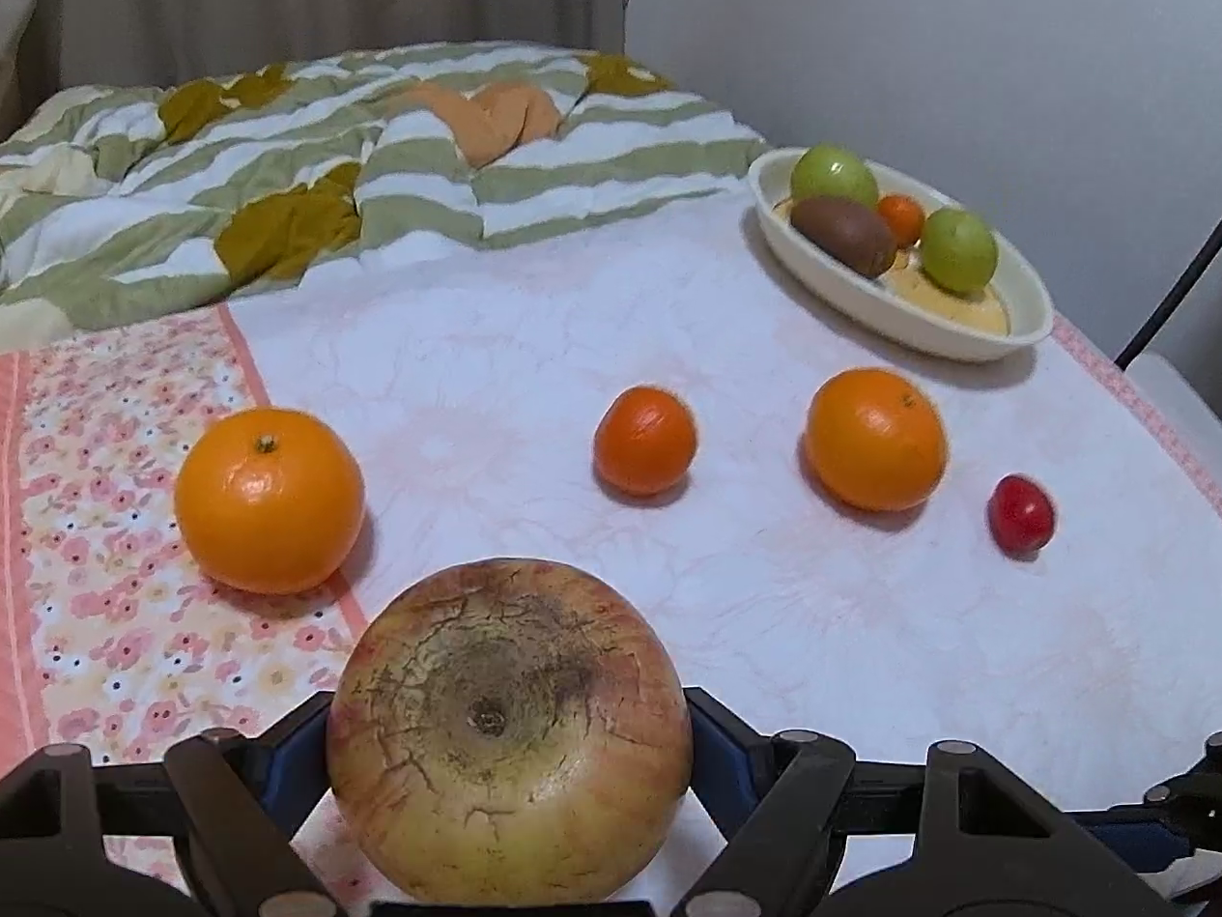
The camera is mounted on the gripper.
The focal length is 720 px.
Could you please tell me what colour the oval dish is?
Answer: The oval dish is a creamy white.
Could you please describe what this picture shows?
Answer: A gripper holds a large yellow-red apple above a bed with a pink and white floral sheet, where several fruits lie loose near an oval dish of more fruit and a striped quilt.
Check which of the big yellow-red apple @ (509, 728) and the green striped quilt @ (171, 186) is farther from the camera. Reply in plain English.
Answer: Checking the big yellow-red apple @ (509, 728) against the green striped quilt @ (171, 186), the farther from the camera turns out to be the green striped quilt.
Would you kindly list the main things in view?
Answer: There is an apple in a gripper, orange citrus fruits, a small red fruit, an oval dish holding green, brown and orange fruits, a striped quilt and a floral sheet.
From this photo, how wide is the small tangerine @ (644, 440)? Reply in plain English.
Answer: The span of the small tangerine @ (644, 440) from edge to edge is 3.5 cm.
Depth to the pink floral tablecloth @ (509, 370), please. Reply in plain English.
Answer: The scene depth at the pink floral tablecloth @ (509, 370) is 29.1 cm.
